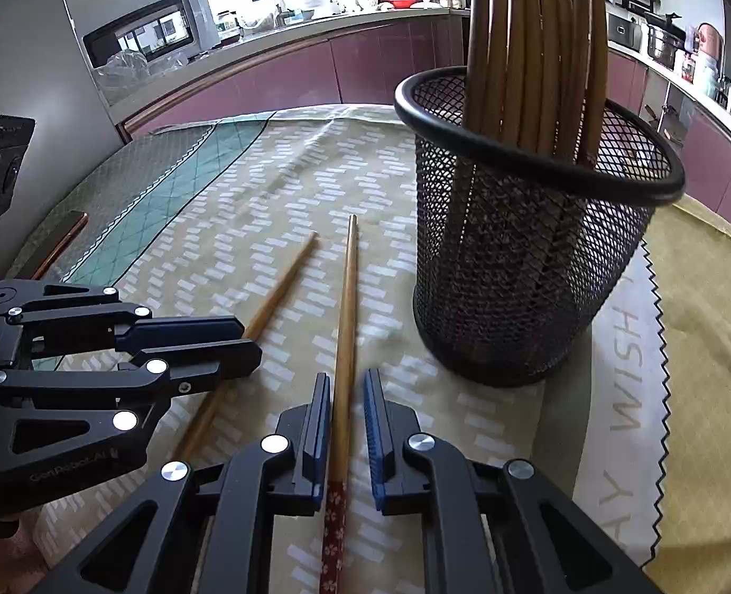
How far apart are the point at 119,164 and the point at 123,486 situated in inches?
17.08

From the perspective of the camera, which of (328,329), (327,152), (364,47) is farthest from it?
(364,47)

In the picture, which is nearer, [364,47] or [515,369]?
[515,369]

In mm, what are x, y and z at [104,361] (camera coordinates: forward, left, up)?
(146, 156, -38)

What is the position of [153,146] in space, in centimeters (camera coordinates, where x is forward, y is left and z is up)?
(34.9, 29.5, 21.5)

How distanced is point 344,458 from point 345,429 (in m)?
0.011

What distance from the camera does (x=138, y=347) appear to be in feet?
0.356

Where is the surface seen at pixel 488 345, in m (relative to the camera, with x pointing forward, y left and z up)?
(0.105, -0.042, -0.017)

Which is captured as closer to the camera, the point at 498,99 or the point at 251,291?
the point at 498,99

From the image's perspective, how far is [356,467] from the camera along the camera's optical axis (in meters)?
0.108

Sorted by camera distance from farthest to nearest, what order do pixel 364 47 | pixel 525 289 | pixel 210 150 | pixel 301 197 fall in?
pixel 364 47 → pixel 210 150 → pixel 301 197 → pixel 525 289

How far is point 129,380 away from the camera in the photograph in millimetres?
81

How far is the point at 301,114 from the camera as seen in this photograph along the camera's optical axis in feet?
0.936

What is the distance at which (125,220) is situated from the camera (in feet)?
0.795

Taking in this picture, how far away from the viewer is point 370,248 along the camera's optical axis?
0.576ft

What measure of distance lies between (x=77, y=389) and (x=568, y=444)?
172 millimetres

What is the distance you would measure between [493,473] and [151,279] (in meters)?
0.218

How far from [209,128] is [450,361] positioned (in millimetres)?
375

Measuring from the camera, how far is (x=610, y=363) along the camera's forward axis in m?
0.116

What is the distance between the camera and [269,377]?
0.441 ft

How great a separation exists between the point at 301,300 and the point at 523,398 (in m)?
0.112

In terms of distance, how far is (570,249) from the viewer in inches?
2.57

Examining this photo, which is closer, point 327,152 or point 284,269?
point 284,269
